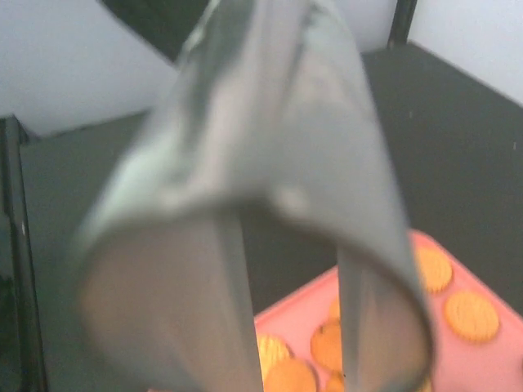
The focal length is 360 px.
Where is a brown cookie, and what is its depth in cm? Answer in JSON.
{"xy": [325, 340], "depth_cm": 29.1}
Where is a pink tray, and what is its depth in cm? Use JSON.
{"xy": [477, 367], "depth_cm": 29.2}
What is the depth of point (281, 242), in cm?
37.2
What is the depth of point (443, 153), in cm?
48.6
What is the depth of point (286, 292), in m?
0.33
